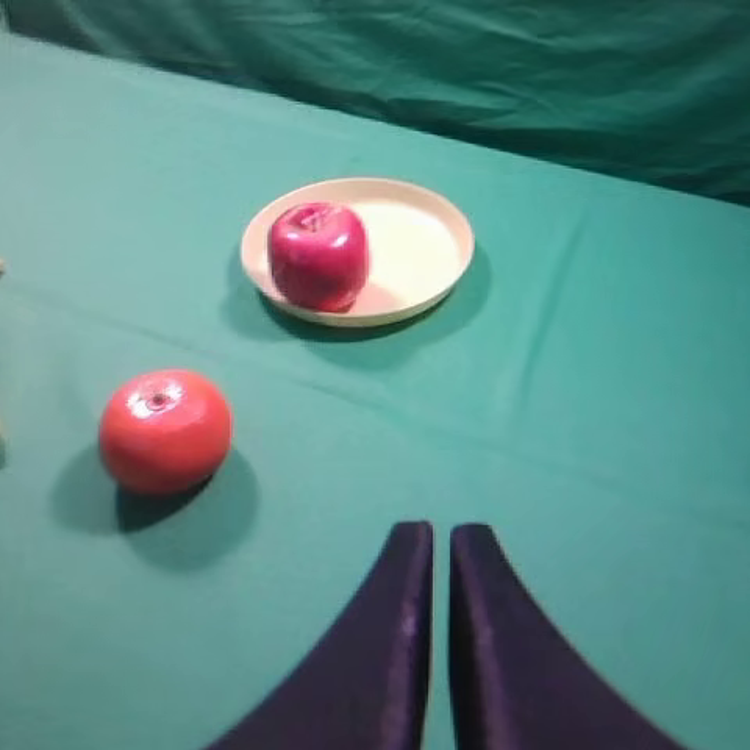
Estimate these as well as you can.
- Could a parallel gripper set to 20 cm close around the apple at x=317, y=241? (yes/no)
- yes
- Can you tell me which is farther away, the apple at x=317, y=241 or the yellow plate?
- the yellow plate
